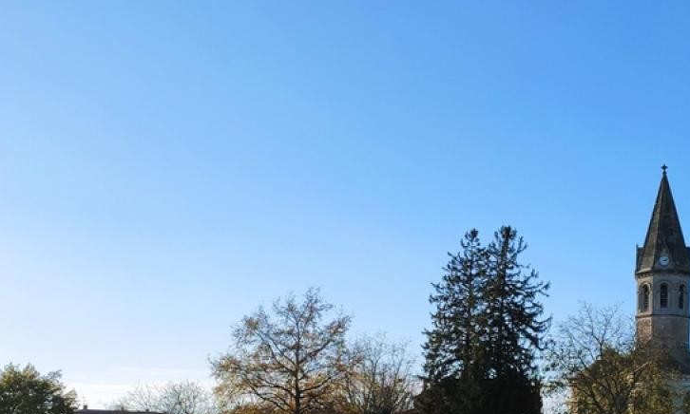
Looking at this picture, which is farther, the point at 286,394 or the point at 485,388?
the point at 485,388

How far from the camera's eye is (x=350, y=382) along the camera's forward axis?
47.2m

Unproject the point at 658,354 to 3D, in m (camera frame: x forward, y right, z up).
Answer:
(63.55, 23.82, -11.25)

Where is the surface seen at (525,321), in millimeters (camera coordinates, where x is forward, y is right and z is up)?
(57989, 12251, -7822)

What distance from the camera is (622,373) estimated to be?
59.5 m

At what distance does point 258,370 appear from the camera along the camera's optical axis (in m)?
45.7

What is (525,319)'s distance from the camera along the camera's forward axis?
57968 mm

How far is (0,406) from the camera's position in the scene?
179 feet

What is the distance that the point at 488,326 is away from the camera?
57.4 meters

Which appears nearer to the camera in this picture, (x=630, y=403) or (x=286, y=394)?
(x=286, y=394)

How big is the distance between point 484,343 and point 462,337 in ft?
6.77

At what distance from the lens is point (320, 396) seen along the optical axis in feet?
150

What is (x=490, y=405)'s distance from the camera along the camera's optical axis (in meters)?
54.7

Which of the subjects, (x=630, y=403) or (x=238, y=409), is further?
(x=630, y=403)

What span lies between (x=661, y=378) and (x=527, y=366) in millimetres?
11598

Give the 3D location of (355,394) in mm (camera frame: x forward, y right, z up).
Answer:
(49237, 636, -10729)

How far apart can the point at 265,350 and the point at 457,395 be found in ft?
50.0

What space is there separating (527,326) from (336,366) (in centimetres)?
1762

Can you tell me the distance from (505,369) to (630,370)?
10.3 m

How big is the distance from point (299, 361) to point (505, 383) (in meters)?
15.8

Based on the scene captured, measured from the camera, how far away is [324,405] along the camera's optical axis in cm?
4564
